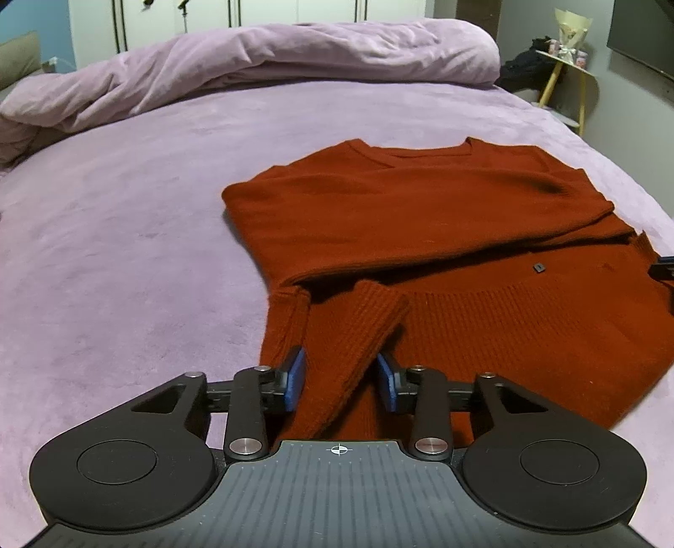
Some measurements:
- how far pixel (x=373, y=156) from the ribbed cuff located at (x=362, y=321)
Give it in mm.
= 247
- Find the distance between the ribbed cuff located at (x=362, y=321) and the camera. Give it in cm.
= 15.7
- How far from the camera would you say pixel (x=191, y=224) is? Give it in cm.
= 27.5
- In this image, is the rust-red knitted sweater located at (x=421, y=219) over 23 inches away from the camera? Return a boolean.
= False
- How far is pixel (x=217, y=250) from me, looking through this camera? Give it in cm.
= 25.1
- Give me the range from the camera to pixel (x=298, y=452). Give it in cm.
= 6.0
